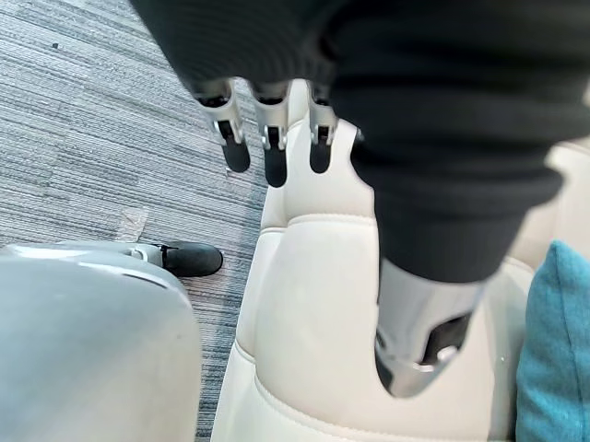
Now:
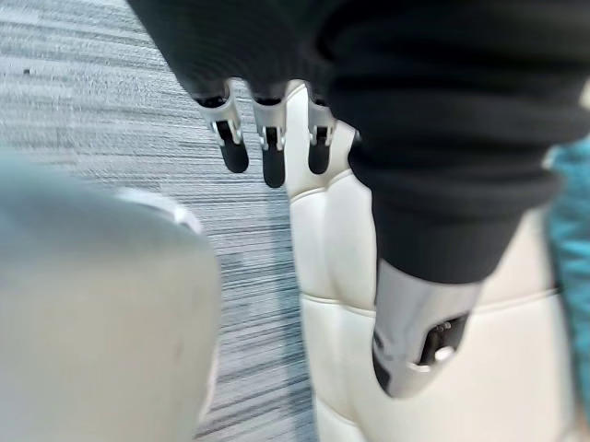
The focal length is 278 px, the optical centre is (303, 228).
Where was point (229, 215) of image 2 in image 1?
[198, 228]
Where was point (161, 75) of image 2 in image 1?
hidden
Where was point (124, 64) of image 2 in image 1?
[149, 62]
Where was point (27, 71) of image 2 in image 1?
[55, 44]
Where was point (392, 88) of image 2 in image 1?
on the gripper
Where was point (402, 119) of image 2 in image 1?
on the gripper
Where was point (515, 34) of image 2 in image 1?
on the gripper
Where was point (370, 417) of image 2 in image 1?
out of view
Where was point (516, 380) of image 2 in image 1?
out of view
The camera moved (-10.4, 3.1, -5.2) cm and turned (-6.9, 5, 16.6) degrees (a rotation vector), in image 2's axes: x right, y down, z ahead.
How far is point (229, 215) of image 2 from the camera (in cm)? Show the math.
Match in image 1: (198, 228)
Lens distortion: small
Corrected for the turn = (198, 228) rotated by (6.9, -5, -16.6) degrees = (169, 229)
Shift in x = 169 − 229 = -60 px
Pixels from centre = 169 − 303 = -134 px
Depth = (focal length × move right − pixels from centre × move ahead) ÷ shift = (278 × (-10.4) − (-134) × (-5.2)) ÷ (-60) = (-2891.2 − 696.8) ÷ (-60) = -3588 ÷ (-60) = 59.8 cm
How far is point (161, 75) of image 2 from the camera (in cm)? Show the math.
Match in image 1: hidden, so can't triangulate
Depth ≈ 58.8 cm
